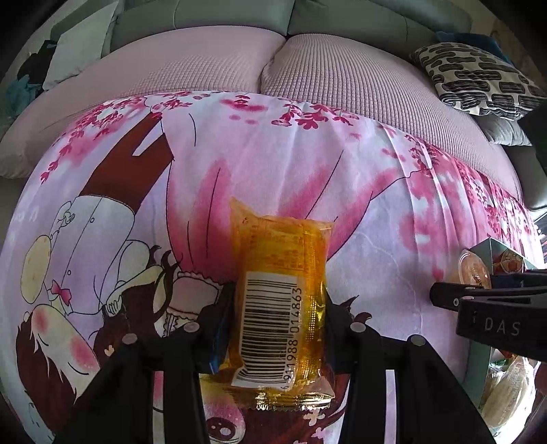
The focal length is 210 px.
Is the orange snack packet seen at <279, 307> further away from the camera than the pink cartoon-print cloth seen at <308, 164>? Return JSON.
Answer: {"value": false}
The orange snack packet seen at <279, 307> is how far from the pink cartoon-print cloth seen at <308, 164> (millimetres)? Return JSON.
Answer: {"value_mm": 117}
Compared to the spot at pixel <354, 388>, how much farther from the lens is the spot at pixel <384, 243> (millimetres)? Return JSON.
Answer: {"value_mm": 92}
At what distance from the camera does the spot at pixel <191, 79> appear (millimetres)? Return JSON.
Answer: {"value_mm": 236}
Need the closer of the spot at pixel <232, 180> and the spot at pixel <172, 289> to the camera. Return JSON.
Answer: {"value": "spot at pixel <172, 289>"}
Distance between the spot at pixel <172, 289> and the spot at pixel <384, 243> please
(in millimetres) Return JSON.
Answer: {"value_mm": 145}
Give me the depth of the spot at pixel <296, 273>. (in millimetres) Return JSON.
Answer: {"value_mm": 88}
